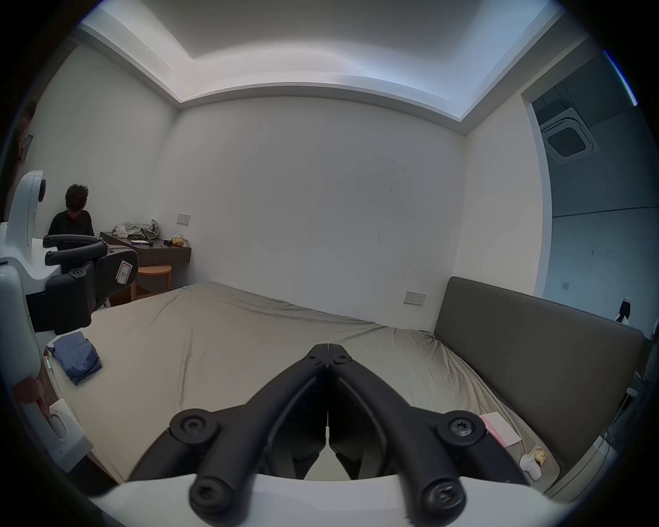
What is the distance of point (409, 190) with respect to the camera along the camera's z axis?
1395 mm

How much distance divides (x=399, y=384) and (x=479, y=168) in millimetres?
1640

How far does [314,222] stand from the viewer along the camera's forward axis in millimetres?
1454

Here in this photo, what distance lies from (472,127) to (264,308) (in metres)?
2.33

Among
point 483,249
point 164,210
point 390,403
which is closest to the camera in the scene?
point 390,403

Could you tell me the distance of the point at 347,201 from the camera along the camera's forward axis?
143.0 centimetres

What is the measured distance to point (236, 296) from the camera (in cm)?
133.8

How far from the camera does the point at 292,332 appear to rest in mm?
1037

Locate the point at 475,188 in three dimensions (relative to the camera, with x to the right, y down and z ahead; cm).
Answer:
(117.2, -60.7, 120.6)

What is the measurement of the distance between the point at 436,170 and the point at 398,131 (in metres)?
0.47

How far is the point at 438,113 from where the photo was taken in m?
1.19

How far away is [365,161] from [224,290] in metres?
1.51

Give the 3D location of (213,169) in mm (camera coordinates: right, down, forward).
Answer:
(-1081, -877, 1468)

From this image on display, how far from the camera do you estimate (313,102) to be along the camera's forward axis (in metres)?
1.38

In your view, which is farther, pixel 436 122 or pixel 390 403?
pixel 436 122

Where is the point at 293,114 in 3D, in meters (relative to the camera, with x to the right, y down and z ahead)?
(-0.323, -1.344, 1.399)

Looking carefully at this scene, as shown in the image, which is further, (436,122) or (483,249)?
(436,122)

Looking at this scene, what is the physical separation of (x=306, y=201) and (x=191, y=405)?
1415mm

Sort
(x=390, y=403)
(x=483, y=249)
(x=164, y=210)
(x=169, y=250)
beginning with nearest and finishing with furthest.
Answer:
(x=390, y=403) → (x=483, y=249) → (x=169, y=250) → (x=164, y=210)

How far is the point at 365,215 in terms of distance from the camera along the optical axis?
142.9cm

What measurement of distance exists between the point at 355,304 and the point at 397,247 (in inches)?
21.66

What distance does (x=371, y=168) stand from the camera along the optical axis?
4.595ft

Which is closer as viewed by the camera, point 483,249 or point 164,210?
point 483,249
